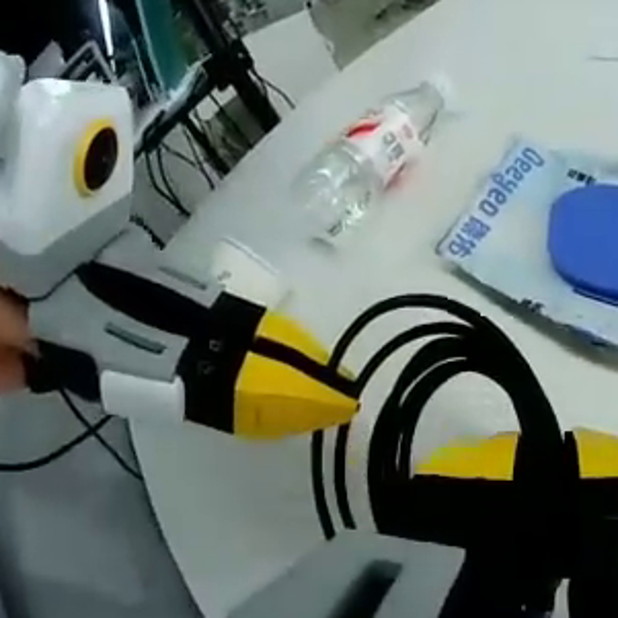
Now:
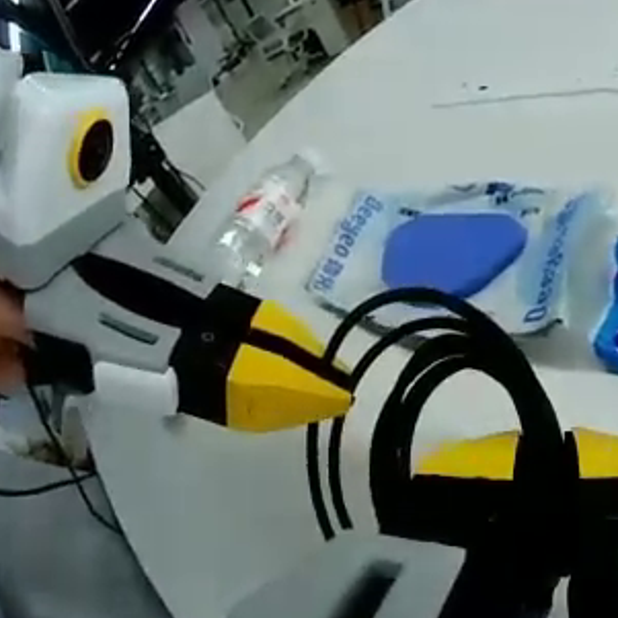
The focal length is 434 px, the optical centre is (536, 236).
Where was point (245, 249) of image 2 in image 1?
[349, 185]
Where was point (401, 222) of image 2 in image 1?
[570, 187]
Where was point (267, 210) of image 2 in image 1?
[385, 141]
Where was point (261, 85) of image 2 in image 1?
[357, 12]
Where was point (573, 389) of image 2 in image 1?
out of view
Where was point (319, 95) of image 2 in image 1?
[439, 25]
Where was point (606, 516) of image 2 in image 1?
on the gripper
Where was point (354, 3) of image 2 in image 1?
out of view
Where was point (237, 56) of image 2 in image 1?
out of view
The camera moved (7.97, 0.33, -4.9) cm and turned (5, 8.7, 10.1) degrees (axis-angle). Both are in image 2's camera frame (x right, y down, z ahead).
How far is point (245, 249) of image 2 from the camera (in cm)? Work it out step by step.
Match in image 1: (349, 185)
Lens distortion: too large to triangulate
Depth ~ 33.4 cm
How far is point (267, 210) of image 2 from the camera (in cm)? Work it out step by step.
Match in image 1: (385, 141)
Lens distortion: too large to triangulate
Depth ~ 35.2 cm
